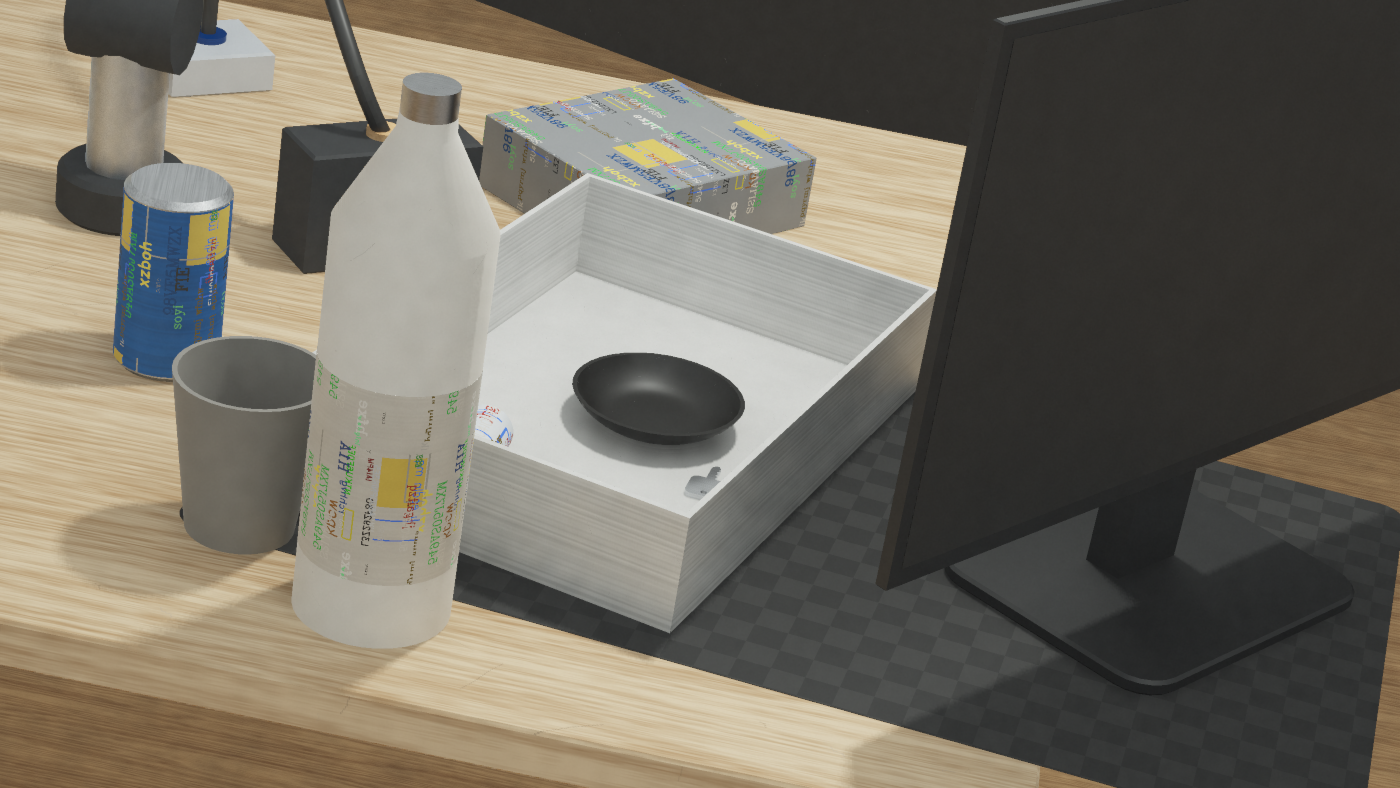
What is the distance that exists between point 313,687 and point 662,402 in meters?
0.402

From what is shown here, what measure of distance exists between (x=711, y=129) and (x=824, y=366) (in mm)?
276

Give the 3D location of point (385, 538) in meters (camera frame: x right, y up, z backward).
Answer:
(-0.166, -0.076, -1.566)

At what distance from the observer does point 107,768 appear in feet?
9.997

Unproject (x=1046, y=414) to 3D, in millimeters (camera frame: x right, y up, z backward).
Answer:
(188, -11, -1610)

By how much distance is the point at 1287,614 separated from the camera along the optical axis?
69.33 inches

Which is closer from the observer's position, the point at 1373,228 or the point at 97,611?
the point at 97,611

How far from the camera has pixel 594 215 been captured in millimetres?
2027

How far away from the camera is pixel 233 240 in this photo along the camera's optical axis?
6.624 ft

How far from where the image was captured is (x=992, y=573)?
175.1 cm

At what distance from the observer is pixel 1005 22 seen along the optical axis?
1.430 meters

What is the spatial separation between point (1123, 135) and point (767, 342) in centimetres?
49.6

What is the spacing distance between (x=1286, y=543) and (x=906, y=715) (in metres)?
0.345

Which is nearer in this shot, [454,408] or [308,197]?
[454,408]

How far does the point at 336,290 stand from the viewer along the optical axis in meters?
1.519

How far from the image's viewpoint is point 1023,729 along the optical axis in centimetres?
162.4

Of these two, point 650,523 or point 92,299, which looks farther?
point 92,299
